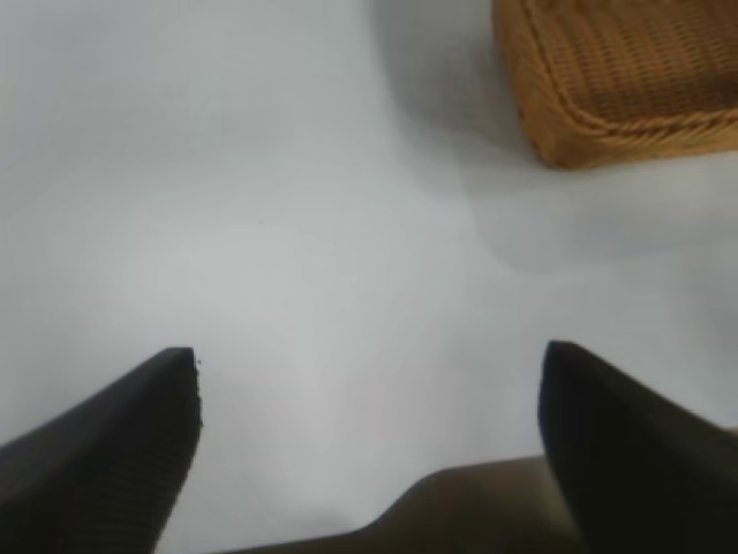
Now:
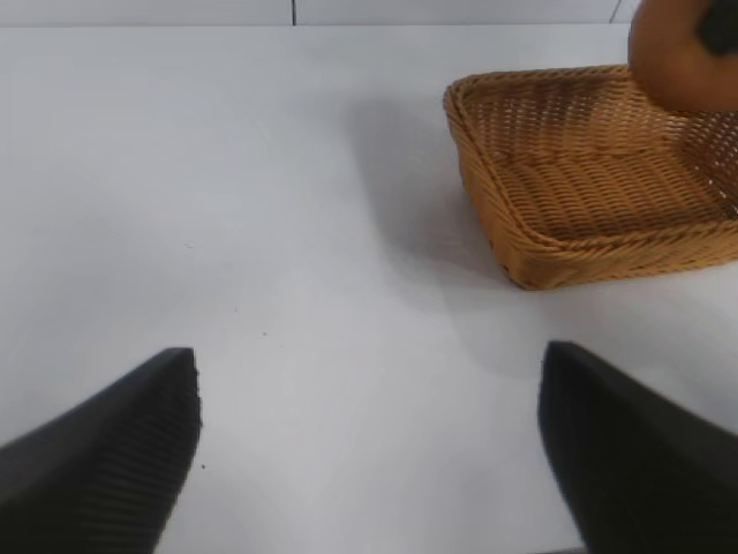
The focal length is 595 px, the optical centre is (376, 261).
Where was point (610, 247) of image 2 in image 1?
[666, 132]
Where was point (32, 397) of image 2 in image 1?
[8, 283]
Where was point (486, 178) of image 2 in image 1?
[524, 36]
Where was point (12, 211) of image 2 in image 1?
out of view
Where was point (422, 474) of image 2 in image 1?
[429, 374]
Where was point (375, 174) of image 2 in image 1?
[388, 19]
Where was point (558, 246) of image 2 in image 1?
[606, 129]
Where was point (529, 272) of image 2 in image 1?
[564, 153]
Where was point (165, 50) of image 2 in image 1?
out of view
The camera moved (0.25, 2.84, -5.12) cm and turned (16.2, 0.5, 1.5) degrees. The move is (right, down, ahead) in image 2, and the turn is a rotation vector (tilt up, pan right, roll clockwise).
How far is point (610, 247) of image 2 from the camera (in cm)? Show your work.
In image 1: (666, 132)
Lens distortion: small
Corrected for the turn = (666, 132) rotated by (-16.2, -0.5, -1.5) degrees = (652, 295)
Shift in y = 295 − 247 = 48 px
Pixels from centre = 295 − 261 = 34 px
Depth = (focal length × move down − pixels from centre × move ahead) ÷ shift = (595 × 2.84 − 34 × (-5.12)) ÷ 48 = (1689.8 − (-174.08)) ÷ 48 = 1863.88 ÷ 48 = 38.8 cm
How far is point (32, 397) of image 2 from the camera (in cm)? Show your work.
In image 1: (8, 283)
Lens distortion: small
Corrected for the turn = (8, 283) rotated by (-16.2, -0.5, -1.5) degrees = (-17, 469)
Shift in y = 469 − 397 = 72 px
Pixels from centre = 469 − 261 = 208 px
Depth = (focal length × move down − pixels from centre × move ahead) ÷ shift = (595 × 2.84 − 208 × (-5.12)) ÷ 72 = (1689.8 − (-1064.96)) ÷ 72 = 2754.76 ÷ 72 = 38.3 cm
